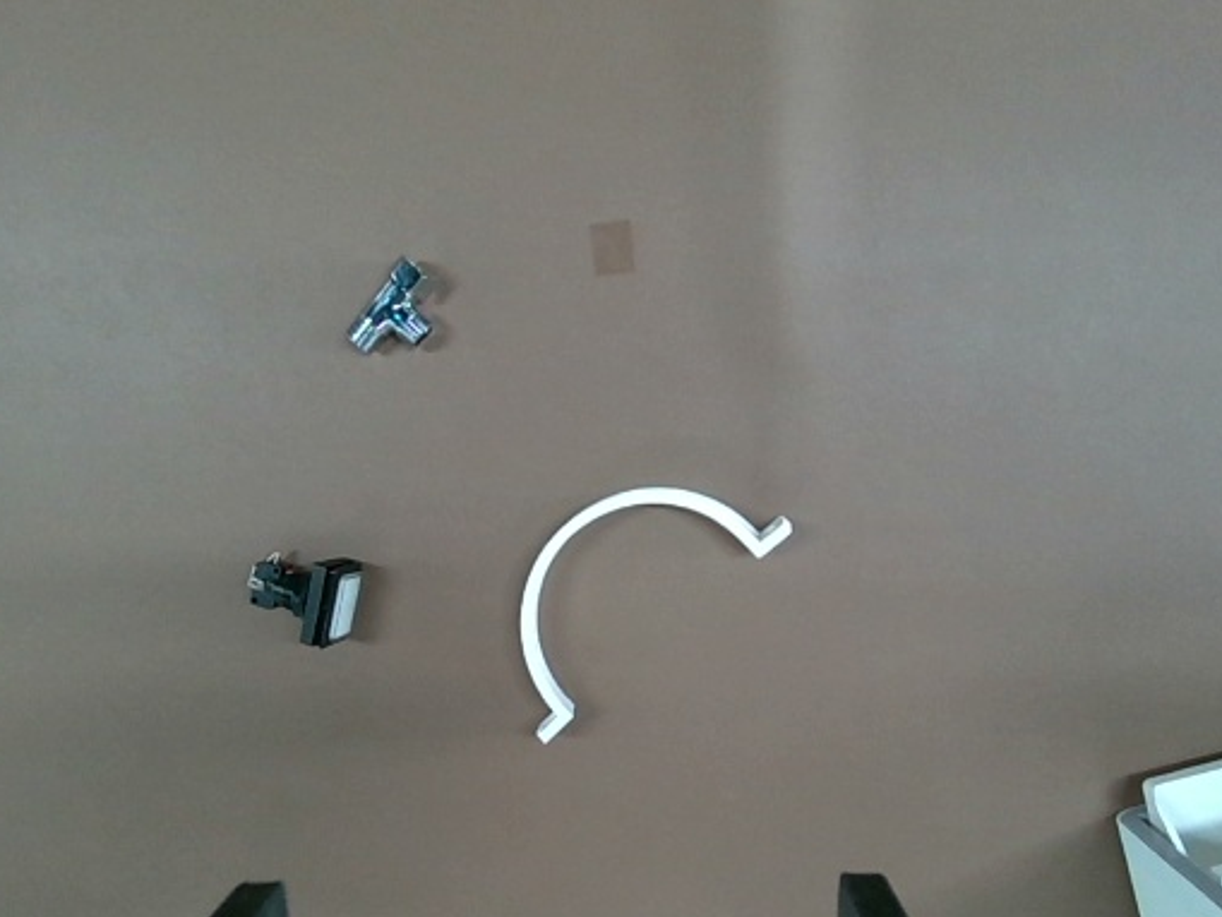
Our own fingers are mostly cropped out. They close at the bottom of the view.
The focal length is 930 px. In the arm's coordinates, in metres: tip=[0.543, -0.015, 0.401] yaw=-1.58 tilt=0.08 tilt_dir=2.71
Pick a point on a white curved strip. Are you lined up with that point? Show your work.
White curved strip: at (644, 498)
Spot straight below the gripper: (631, 541)
Gap right in the image: about 0.008 m
Gap up in the image: about 0.027 m
Image right, in the arm's axes = (cos(yaw), sin(yaw)) = (cos(-1.58), sin(-1.58)) = (-0.009, -1.000)
Image up, in the arm's axes = (-sin(yaw), cos(yaw)) = (1.000, -0.009)
Move = gap right * image right + gap up * image up = 0.008 * (-0.009, -1.000) + 0.027 * (1.000, -0.009) = (0.027, -0.008) m
Target = tip + move = (0.543, -0.015) + (0.027, -0.008) = (0.570, -0.023) m
Distance to move = sqrt(0.027^2 + (-0.008)^2) = 0.028 m
Lined up (within 0.02 m)? 0.028 >= 0.02, so no
